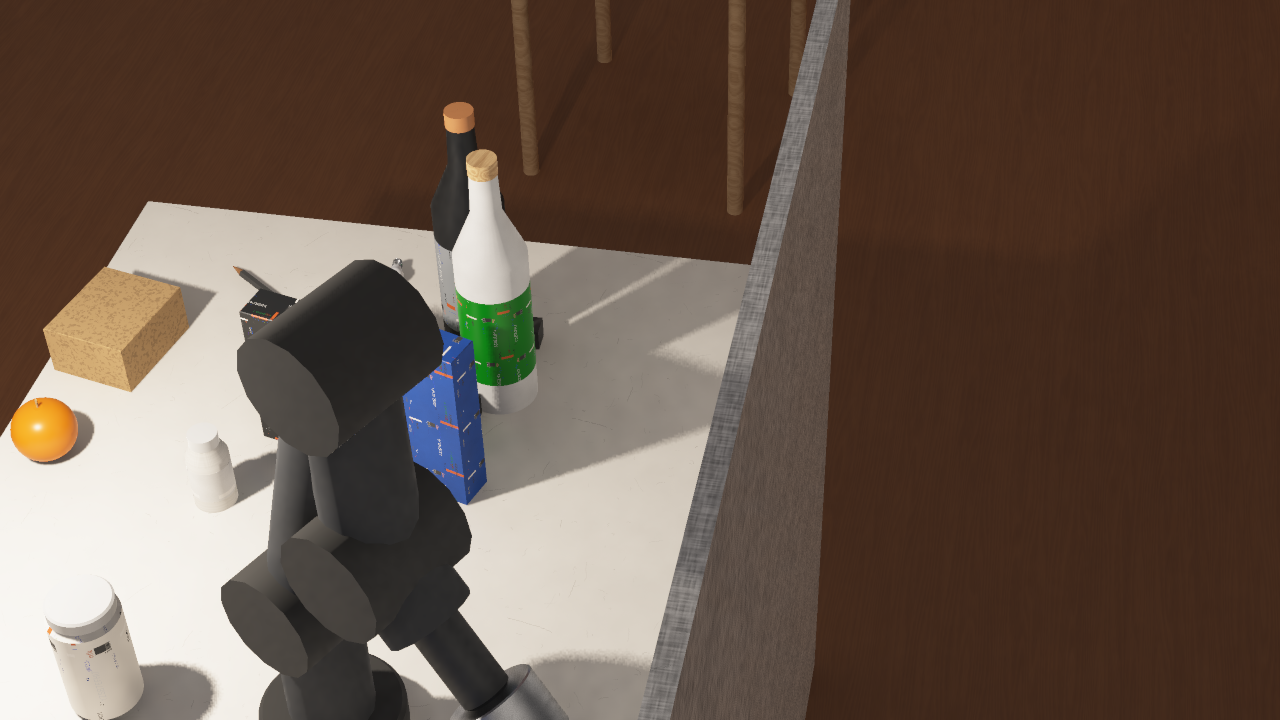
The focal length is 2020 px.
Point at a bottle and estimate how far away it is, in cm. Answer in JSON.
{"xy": [210, 469], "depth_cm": 197.5}
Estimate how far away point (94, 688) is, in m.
1.78
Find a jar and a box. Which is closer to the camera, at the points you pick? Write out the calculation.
Jar: at (92, 647), depth ≈ 175.1 cm
Box: at (116, 329), depth ≈ 213.8 cm
Comparison: 175.1 < 213.8
Answer: jar
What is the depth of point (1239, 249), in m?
3.39
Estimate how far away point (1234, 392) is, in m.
3.13
